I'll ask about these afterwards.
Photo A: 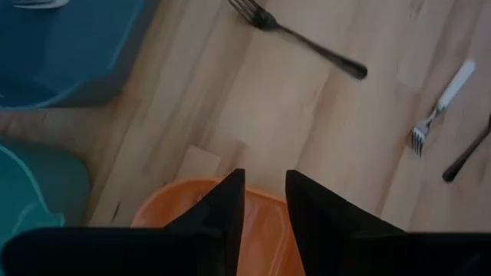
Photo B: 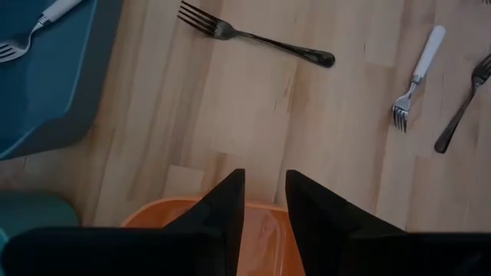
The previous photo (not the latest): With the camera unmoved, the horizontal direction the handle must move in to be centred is left.
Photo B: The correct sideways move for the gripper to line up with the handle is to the right.
